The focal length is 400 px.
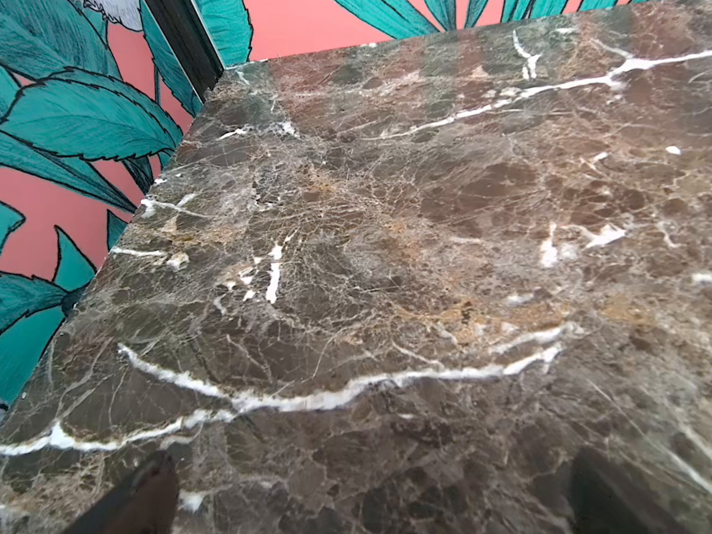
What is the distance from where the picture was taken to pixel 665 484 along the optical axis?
13.2 cm

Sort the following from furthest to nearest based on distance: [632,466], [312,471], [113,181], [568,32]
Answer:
[113,181], [568,32], [312,471], [632,466]

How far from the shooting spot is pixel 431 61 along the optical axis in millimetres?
321

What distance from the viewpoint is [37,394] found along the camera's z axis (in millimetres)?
223

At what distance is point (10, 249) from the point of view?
0.279 metres

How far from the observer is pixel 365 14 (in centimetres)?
37.7

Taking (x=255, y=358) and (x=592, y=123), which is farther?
(x=592, y=123)

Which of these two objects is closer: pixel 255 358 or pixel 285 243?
pixel 255 358

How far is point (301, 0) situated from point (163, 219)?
24.6cm

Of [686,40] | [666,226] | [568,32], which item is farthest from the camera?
[568,32]

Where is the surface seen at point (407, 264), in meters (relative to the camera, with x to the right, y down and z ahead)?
(0.028, -0.002, 0.210)

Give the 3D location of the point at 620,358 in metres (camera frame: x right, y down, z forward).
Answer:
(0.107, 0.034, 0.157)

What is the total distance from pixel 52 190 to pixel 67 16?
0.424 ft

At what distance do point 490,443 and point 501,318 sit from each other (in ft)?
0.169

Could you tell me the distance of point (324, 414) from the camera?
6.90 inches

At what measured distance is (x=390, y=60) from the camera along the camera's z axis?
339 mm

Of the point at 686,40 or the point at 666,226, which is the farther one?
the point at 686,40

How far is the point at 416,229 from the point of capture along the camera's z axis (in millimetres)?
222

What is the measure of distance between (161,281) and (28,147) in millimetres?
148

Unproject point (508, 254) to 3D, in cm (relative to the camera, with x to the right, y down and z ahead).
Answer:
(7.8, -0.7, 19.8)

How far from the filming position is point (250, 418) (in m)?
0.183

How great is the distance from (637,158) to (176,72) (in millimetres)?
421

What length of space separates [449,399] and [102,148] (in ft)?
1.114
